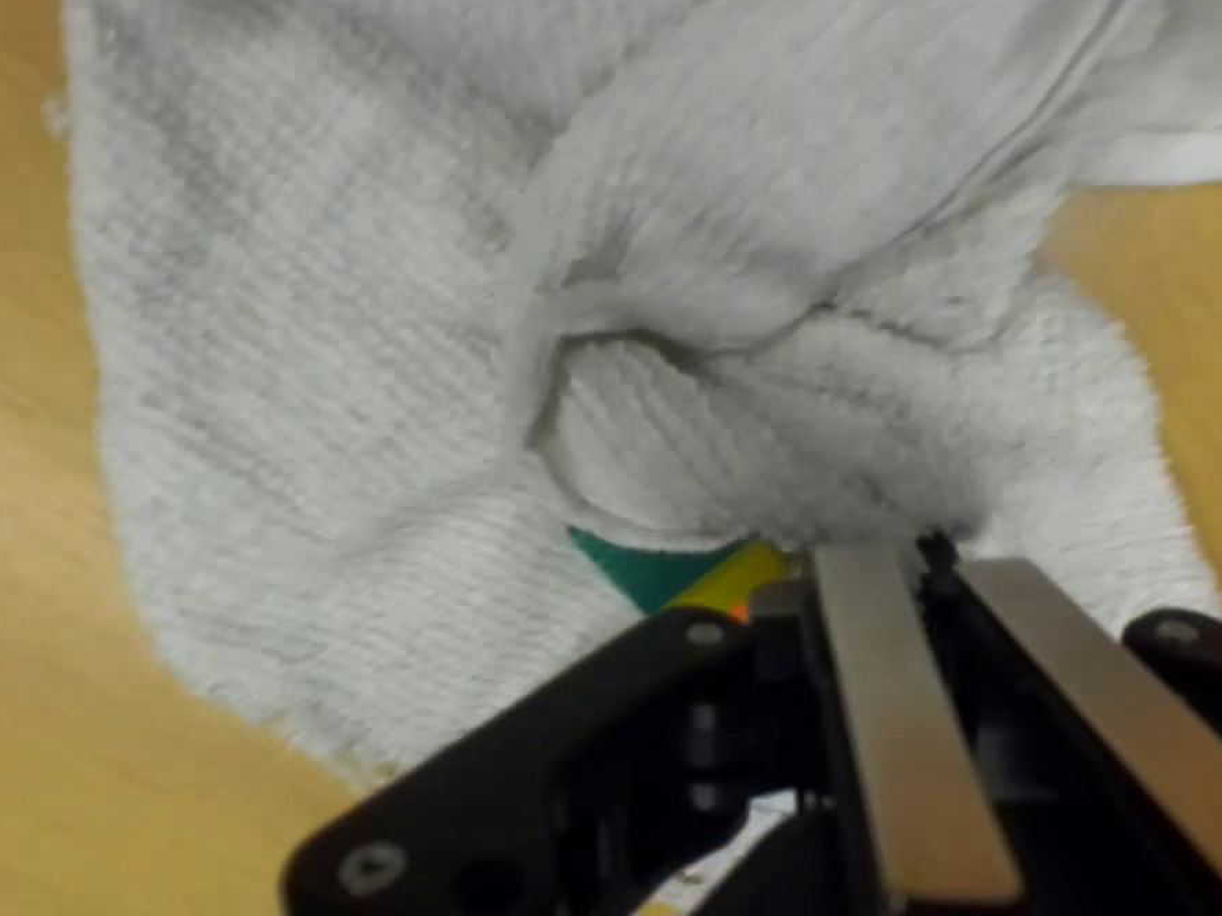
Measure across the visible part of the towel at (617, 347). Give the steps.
Physical size: about 22.7 cm
Edges: (96, 347), (1129, 347)
Size in pixels = 1129 - 96 = 1033 px
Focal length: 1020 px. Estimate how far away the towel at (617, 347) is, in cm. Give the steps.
Depth = focal length * physical size / size in pixels = 1020 * 22.7 / 1033 = 22.4 cm
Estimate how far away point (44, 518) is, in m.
0.24
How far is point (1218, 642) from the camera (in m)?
0.12
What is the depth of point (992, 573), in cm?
14.1
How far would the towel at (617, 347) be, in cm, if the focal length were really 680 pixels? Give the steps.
Depth = focal length * physical size / size in pixels = 680 * 22.7 / 1033 = 14.9 cm
